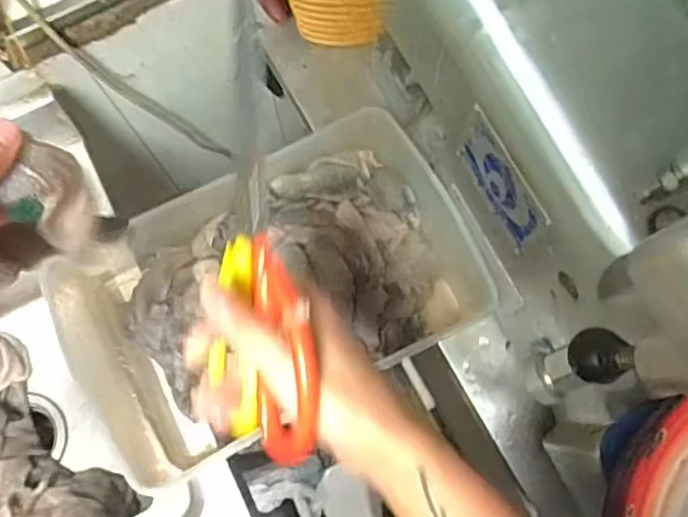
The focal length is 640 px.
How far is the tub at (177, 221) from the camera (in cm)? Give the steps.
Edge pixels: (80, 389), (449, 197)
Real span ≈ 40.4 cm
Apparent span = √((449 − 80)² + (389 − 197)²) = 416 px
Distance = focal length × real span / apparent span = 640 × 40.4 / 416 = 62.2 cm
